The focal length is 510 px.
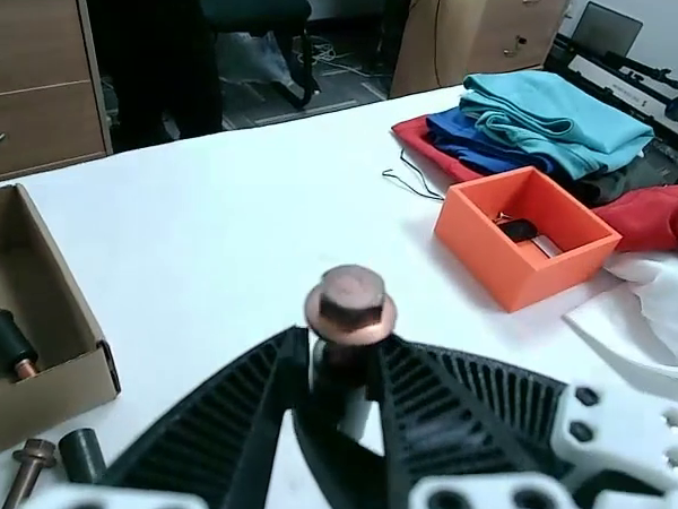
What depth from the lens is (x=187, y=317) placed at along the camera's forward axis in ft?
1.167

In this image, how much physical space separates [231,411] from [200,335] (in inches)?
10.22

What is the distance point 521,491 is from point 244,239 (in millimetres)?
368

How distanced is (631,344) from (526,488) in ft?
1.233

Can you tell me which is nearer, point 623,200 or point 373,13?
point 623,200

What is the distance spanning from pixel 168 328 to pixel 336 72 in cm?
209.6

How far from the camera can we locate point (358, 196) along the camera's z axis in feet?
1.594

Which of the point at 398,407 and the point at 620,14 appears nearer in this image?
the point at 398,407

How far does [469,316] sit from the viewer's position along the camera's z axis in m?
0.392

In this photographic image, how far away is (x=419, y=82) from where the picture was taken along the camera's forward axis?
6.974 ft

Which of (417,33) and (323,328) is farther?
(417,33)

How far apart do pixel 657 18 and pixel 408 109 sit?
7.655 feet

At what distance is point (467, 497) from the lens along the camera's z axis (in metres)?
0.072

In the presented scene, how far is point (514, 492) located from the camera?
0.237ft

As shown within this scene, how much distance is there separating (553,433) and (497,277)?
29.8 cm

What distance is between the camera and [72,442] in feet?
0.885

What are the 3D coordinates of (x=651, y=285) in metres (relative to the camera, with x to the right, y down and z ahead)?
(0.242, 0.024, 0.397)

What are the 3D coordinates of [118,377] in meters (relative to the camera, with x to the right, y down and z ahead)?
(-0.130, 0.072, 0.299)

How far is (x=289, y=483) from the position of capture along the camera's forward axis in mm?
280

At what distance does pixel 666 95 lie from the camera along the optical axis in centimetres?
231.5

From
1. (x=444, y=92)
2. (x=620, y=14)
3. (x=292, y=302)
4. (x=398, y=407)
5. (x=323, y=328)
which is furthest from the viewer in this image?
(x=620, y=14)

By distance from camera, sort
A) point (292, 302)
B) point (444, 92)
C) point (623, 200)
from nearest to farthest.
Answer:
point (292, 302) → point (623, 200) → point (444, 92)

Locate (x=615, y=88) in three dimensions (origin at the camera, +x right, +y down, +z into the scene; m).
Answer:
(1.319, -0.790, 2.452)
